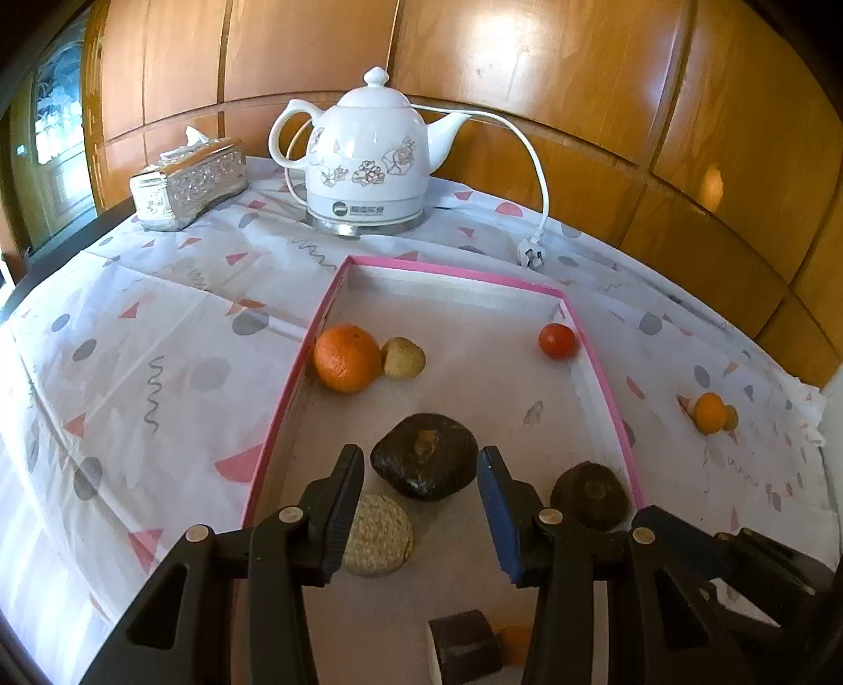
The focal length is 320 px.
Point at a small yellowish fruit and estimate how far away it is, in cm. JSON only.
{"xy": [403, 359], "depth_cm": 18.3}
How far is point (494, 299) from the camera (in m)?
0.258
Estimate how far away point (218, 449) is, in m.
0.149
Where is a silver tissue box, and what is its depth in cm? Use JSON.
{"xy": [187, 182], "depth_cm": 29.8}
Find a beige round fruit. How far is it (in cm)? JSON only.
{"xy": [377, 532], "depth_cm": 11.1}
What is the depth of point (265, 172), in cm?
45.1
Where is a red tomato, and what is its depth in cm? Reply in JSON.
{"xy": [557, 340], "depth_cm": 21.4}
